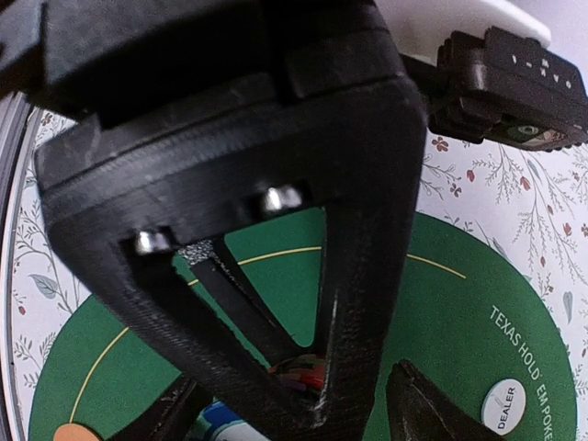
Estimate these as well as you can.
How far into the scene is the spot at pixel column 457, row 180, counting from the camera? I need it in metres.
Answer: Approximately 0.245 metres.
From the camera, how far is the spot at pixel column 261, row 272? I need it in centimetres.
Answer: The spot at pixel column 261, row 272 sits about 20.2 centimetres away.
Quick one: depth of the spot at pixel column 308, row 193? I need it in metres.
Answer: Somewhere near 0.044 metres.
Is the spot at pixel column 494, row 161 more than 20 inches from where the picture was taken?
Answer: No.
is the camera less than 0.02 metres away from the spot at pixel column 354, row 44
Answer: No.
